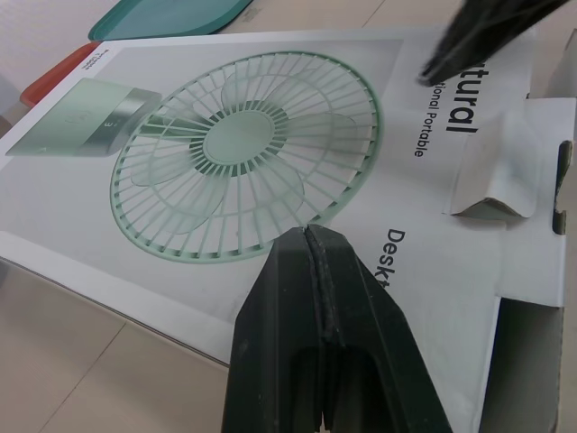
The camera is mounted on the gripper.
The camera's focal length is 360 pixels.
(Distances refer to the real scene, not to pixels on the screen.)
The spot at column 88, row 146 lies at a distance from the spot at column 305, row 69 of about 10.5 cm.
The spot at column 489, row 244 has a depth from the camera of 9.3 cm.
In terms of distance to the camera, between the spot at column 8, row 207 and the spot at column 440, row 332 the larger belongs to the spot at column 8, row 207.
